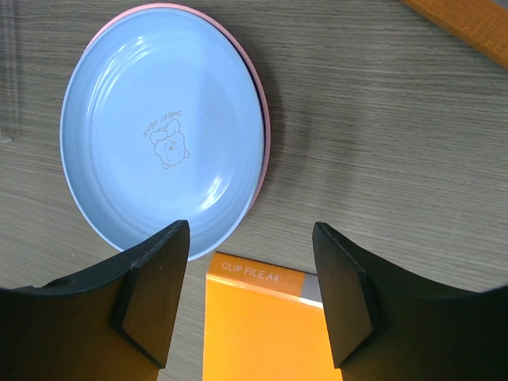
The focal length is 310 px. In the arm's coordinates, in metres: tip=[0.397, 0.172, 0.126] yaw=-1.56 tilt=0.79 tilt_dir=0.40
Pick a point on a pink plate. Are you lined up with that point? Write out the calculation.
Pink plate: pixel (267, 136)
Where the gripper would land if lowered straight down: (300, 194)
Gap right in the image ≈ -0.020 m
Gap up in the image ≈ 0.044 m
Image right, in the arm's axes = (cos(yaw), sin(yaw)) = (cos(-1.56), sin(-1.56)) = (0.011, -1.000)
Image up, in the arm's axes = (-sin(yaw), cos(yaw)) = (1.000, 0.011)
Move = gap right × image right + gap up × image up = -0.020 × (0.011, -1.000) + 0.044 × (1.000, 0.011) = (0.044, 0.020) m
Goal = tip + move = (0.397, 0.172) + (0.044, 0.020) = (0.441, 0.192) m
Length of the move = √(0.044² + 0.020²) = 0.048 m
Lined up (within 0.02 m)? 0.048 ≥ 0.02, so no
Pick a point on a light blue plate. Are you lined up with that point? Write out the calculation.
Light blue plate: pixel (163, 136)
Where the gripper would land if lowered straight down: (300, 194)
Gap right in the image ≈ -0.117 m
Gap up in the image ≈ 0.044 m
Image right, in the arm's axes = (cos(yaw), sin(yaw)) = (cos(-1.56), sin(-1.56)) = (0.011, -1.000)
Image up, in the arm's axes = (-sin(yaw), cos(yaw)) = (1.000, 0.011)
Move = gap right × image right + gap up × image up = -0.117 × (0.011, -1.000) + 0.044 × (1.000, 0.011) = (0.043, 0.117) m
Goal = tip + move = (0.397, 0.172) + (0.043, 0.117) = (0.440, 0.289) m
Length of the move = √(0.043² + 0.117²) = 0.125 m
Lined up (within 0.02 m)? 0.125 ≥ 0.02, so no
